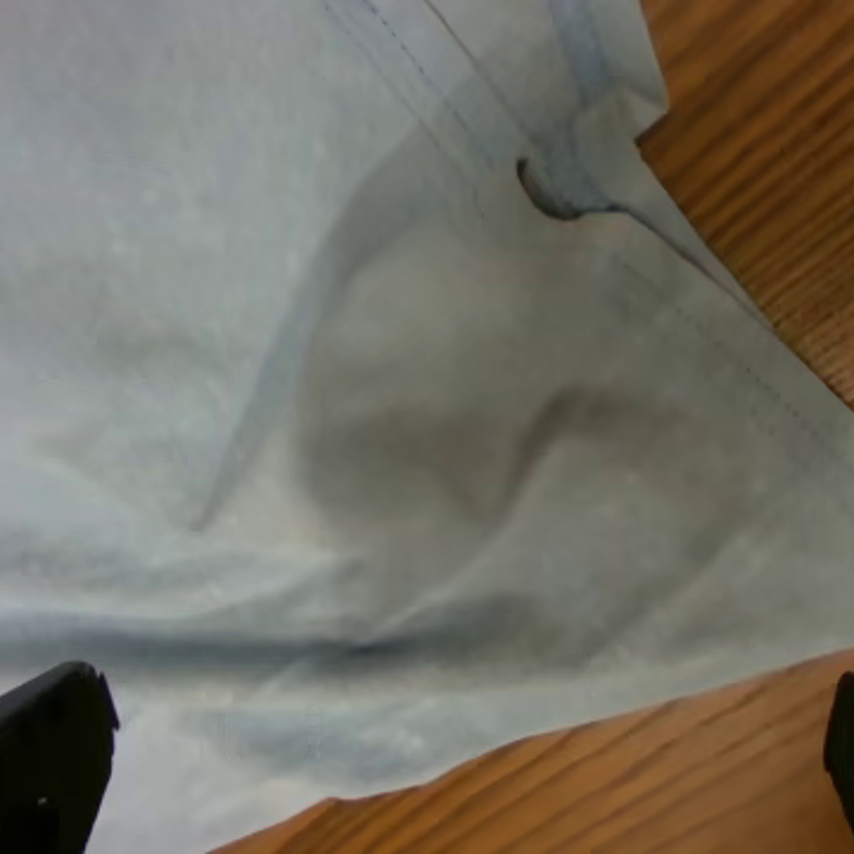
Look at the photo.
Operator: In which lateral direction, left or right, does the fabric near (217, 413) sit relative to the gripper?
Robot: Left.
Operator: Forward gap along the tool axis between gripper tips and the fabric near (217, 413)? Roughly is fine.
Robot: 10 cm.
